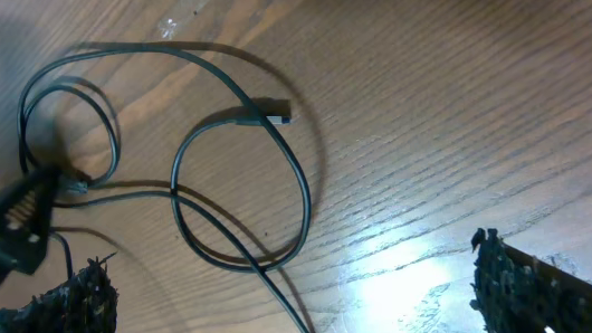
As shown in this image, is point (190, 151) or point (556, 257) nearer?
point (556, 257)

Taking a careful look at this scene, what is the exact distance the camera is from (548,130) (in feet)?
0.57

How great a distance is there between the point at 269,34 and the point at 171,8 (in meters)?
0.08

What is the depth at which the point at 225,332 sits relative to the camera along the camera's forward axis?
0.28m

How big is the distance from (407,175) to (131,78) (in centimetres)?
20.9

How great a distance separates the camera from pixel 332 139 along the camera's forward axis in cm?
21.7

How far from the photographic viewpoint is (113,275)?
323 mm

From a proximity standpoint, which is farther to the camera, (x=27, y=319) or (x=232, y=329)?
(x=232, y=329)

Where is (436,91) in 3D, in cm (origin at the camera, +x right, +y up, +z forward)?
(7.3, 3.9, 19.0)

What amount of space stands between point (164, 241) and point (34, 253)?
0.325 ft

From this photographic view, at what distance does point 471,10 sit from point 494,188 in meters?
0.09

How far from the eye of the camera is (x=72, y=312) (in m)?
0.08

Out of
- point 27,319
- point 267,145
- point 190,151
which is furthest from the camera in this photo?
point 190,151

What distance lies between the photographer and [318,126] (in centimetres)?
21.9

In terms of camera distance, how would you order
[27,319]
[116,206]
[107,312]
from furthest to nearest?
[116,206] > [107,312] > [27,319]

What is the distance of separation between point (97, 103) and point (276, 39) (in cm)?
16.6

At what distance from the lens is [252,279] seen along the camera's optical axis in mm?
263

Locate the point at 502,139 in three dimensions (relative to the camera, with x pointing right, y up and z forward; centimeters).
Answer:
(10.3, 1.4, 18.4)

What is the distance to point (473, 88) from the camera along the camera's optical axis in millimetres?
184

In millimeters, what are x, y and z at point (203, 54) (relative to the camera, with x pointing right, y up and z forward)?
(-62, 75, 238)

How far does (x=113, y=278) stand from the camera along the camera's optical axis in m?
0.32

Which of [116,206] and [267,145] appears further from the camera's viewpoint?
[116,206]

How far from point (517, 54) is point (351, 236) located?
0.13 metres
